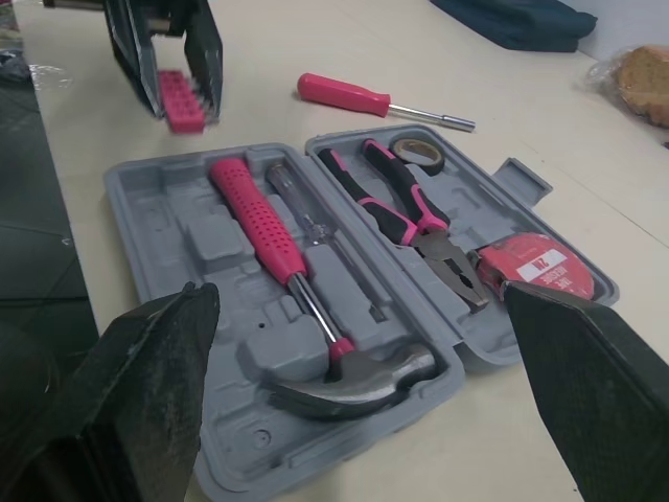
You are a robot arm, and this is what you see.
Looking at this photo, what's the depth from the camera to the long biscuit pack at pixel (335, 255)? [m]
long biscuit pack not found
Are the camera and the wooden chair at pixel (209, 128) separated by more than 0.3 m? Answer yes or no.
can't see any wooden chair
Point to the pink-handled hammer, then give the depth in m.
(275, 238), 0.221 m
